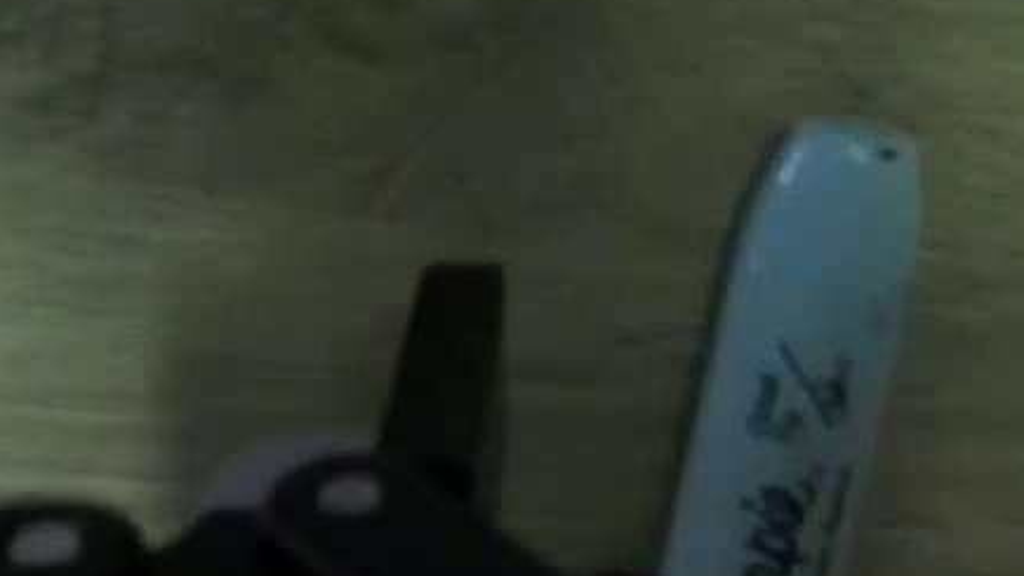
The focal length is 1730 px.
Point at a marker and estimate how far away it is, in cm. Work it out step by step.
Location: (803, 393)
Endpoints: (701, 368), (884, 412)
Span in pixels = √((884 - 701)² + (412 - 368)²) = 188 px
Physical span ≈ 2.2 cm
Depth = focal length × physical span / span in pixels = 1730 × 2.2 / 188 = 20.2 cm
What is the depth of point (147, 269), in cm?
18.5
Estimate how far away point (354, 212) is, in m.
0.187
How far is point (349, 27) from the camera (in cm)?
18.0
